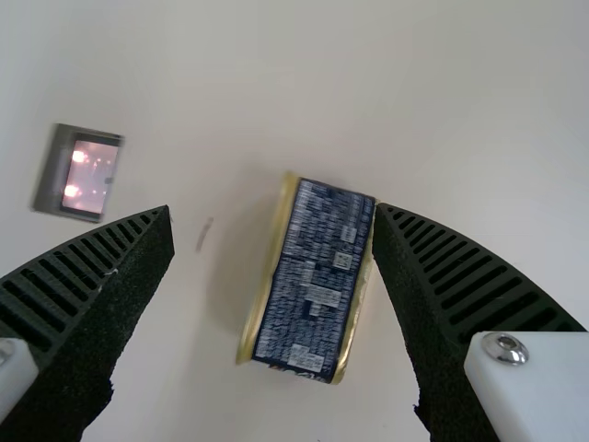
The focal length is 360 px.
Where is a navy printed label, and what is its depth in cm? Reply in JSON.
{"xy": [322, 204], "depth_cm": 18.2}
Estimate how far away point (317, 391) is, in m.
0.22
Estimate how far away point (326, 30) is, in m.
0.25
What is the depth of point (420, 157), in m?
0.24
